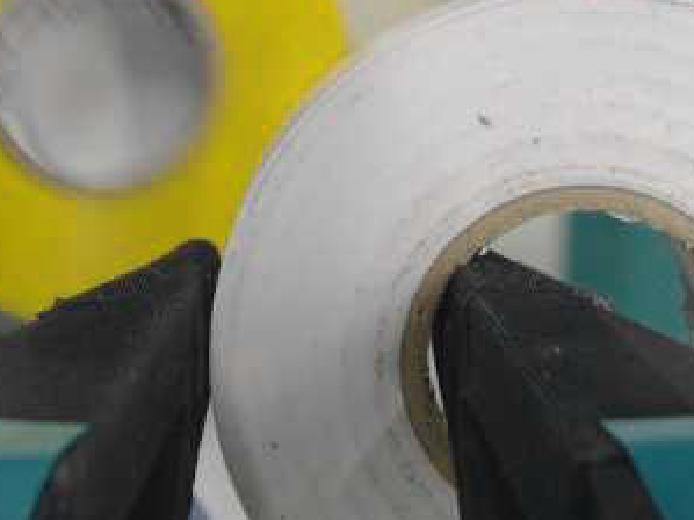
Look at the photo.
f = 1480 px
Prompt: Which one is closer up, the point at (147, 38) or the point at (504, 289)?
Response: the point at (504, 289)

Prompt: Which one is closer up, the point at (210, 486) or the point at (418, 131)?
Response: the point at (418, 131)

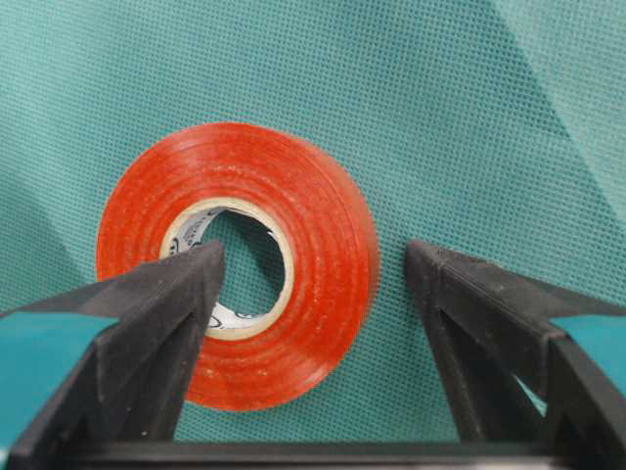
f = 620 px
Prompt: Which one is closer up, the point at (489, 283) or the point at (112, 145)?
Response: the point at (489, 283)

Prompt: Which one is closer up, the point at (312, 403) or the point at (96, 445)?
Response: the point at (96, 445)

